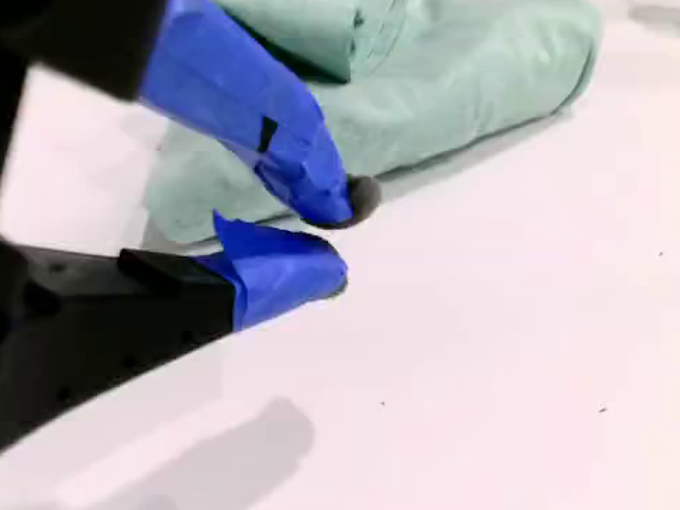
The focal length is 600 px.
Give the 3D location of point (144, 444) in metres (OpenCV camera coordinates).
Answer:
(-0.047, 0.051, 0.152)

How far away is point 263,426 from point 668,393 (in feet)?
0.35

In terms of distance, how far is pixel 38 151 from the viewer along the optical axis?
269 millimetres

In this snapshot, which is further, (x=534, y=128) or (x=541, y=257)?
(x=534, y=128)

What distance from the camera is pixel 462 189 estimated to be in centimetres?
23.7

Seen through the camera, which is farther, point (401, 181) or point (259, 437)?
point (401, 181)

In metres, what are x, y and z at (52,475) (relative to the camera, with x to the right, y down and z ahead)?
(-0.065, 0.056, 0.147)

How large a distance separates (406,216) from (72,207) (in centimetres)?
12.1

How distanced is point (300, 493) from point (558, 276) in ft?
0.36

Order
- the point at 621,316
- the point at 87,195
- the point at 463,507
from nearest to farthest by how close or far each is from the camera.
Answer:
1. the point at 463,507
2. the point at 621,316
3. the point at 87,195

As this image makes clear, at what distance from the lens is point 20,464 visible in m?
0.15

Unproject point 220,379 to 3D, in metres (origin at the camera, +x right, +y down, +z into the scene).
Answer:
(-0.032, 0.037, 0.166)

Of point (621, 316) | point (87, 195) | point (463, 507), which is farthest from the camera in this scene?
point (87, 195)

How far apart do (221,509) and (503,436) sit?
0.07 meters

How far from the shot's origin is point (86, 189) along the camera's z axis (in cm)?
24.4

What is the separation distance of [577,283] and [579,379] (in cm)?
4.3

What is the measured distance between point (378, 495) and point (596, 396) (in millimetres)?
64

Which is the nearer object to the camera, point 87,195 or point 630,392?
point 630,392

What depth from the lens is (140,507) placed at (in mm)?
139

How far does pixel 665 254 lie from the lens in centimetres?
19.9

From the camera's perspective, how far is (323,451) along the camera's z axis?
0.15 m

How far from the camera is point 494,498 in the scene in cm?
13.4

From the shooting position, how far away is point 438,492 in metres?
0.14
